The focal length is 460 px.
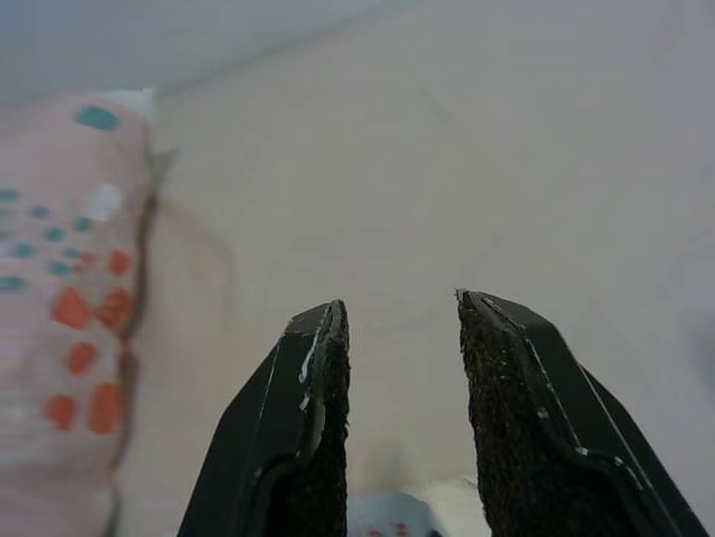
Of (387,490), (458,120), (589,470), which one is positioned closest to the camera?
(589,470)

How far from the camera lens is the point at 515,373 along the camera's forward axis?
0.072 meters

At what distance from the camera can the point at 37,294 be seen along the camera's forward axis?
0.322 metres

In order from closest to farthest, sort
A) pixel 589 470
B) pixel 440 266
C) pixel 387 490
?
pixel 589 470, pixel 387 490, pixel 440 266

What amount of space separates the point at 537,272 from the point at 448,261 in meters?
0.072

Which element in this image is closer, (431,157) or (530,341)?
(530,341)

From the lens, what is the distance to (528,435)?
0.221 feet

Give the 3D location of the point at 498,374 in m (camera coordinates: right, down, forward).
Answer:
(0.024, 0.018, 0.079)

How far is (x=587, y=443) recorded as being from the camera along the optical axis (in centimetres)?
5.9

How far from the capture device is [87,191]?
16.23 inches

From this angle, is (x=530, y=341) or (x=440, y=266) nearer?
(x=530, y=341)

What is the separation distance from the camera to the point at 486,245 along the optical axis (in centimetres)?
38.9

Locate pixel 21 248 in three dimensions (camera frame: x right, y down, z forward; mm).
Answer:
(-253, -14, 338)

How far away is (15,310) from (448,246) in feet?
1.076

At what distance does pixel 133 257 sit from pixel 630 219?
440 millimetres

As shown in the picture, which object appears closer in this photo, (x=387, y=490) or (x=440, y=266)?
(x=387, y=490)

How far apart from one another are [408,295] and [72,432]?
0.849 ft

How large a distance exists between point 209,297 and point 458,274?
23.4 centimetres

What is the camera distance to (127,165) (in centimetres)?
47.4

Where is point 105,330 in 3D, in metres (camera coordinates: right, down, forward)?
(-0.202, 0.049, 0.359)

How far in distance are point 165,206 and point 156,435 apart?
0.287m

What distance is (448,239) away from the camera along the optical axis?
0.404 m

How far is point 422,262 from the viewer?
39.6 cm
